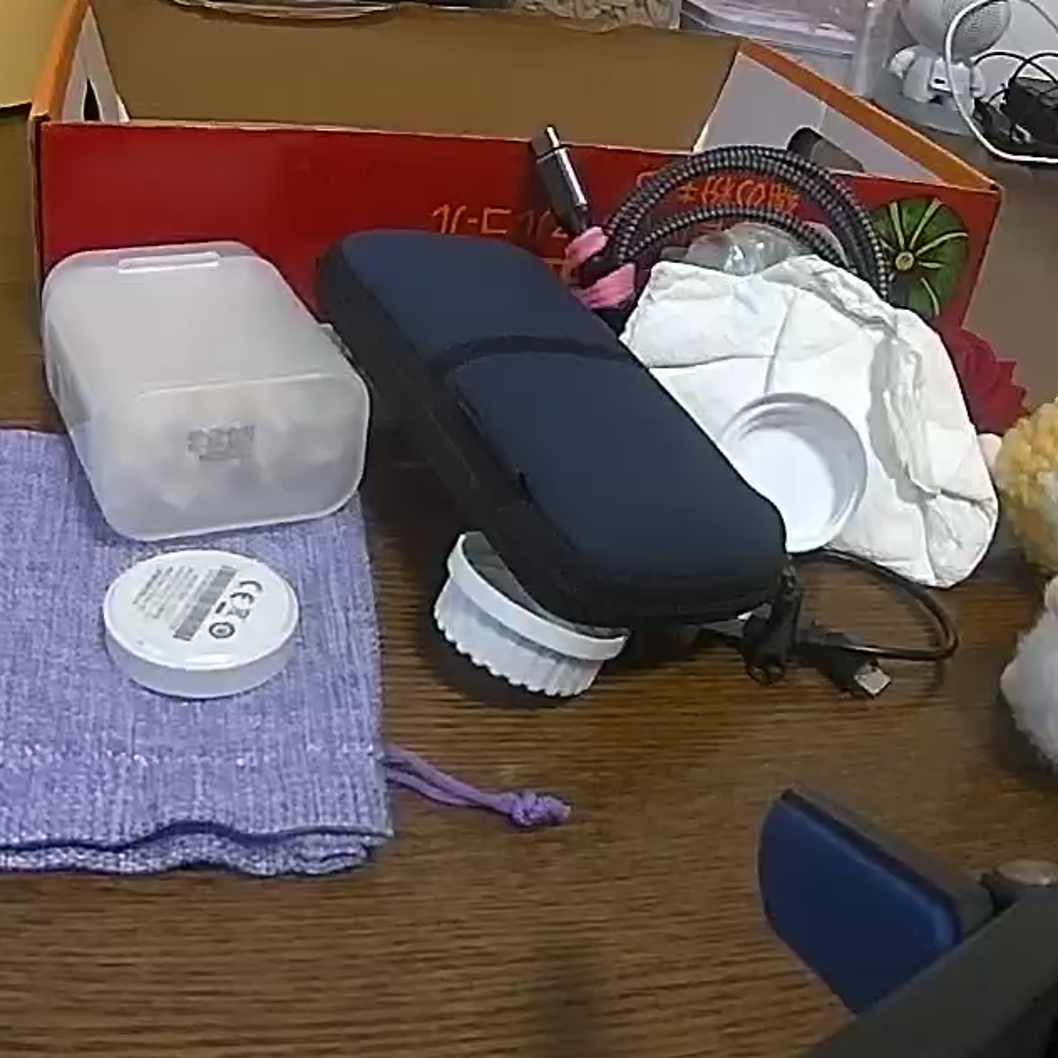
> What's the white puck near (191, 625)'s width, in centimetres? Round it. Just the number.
4
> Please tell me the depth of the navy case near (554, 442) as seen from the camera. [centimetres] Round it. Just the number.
26
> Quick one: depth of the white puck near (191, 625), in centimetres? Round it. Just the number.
25
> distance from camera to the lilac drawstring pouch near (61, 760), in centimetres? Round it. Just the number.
22
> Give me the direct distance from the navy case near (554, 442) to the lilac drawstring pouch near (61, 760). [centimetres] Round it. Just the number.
12
